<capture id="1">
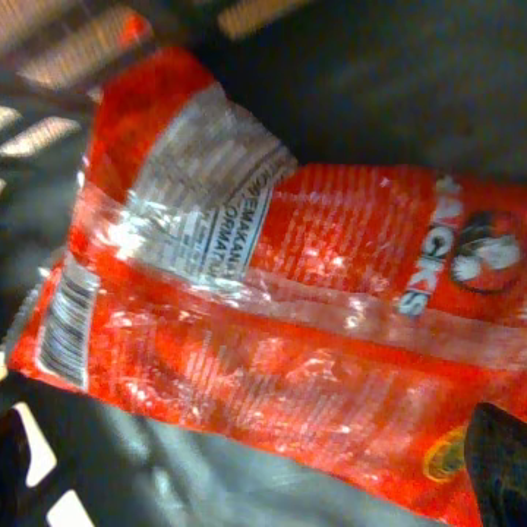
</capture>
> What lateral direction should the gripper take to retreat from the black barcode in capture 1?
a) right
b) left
a
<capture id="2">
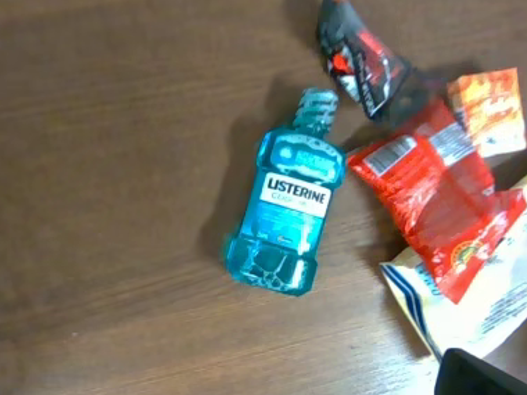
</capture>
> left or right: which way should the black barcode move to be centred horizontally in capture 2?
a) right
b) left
b
